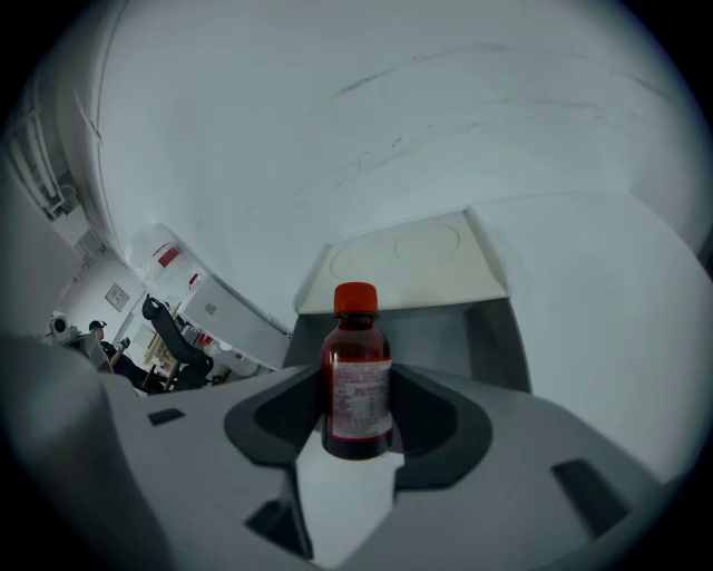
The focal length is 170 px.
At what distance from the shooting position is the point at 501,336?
11.6cm

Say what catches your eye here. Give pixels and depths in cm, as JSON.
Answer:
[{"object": "small brown bottle", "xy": [358, 384], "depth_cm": 8.5}]

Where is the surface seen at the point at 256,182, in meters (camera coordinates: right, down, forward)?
(-0.260, -0.262, 0.357)

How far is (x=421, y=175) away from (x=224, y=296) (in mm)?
1079

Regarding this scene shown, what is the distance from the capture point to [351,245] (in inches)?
10.06

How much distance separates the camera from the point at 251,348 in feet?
2.926

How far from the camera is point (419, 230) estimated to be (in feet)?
0.681

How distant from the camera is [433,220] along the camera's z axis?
0.208 metres

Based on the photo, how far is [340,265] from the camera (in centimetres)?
23.4

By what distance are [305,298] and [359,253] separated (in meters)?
0.095

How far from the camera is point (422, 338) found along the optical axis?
18.1 centimetres

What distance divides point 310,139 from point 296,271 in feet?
1.386

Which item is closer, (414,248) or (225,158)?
(414,248)

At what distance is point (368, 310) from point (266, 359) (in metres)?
1.151

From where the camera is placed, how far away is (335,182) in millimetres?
332

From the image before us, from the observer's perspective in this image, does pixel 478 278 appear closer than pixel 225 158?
Yes

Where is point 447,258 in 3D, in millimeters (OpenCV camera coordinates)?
(92, -27, 160)

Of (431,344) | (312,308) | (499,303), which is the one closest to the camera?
(499,303)
